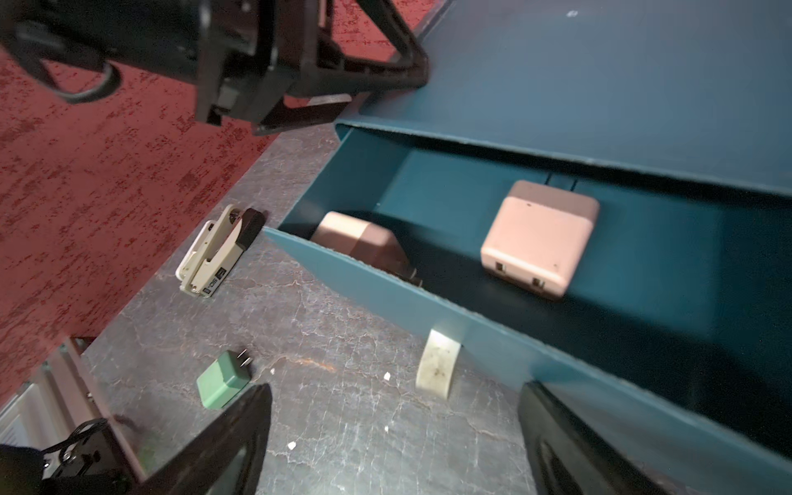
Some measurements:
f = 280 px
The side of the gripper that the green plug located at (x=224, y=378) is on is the left.
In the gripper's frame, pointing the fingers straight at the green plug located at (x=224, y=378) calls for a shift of 0.19 m to the left and 0.18 m down.
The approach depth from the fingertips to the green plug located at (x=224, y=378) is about 0.15 m.
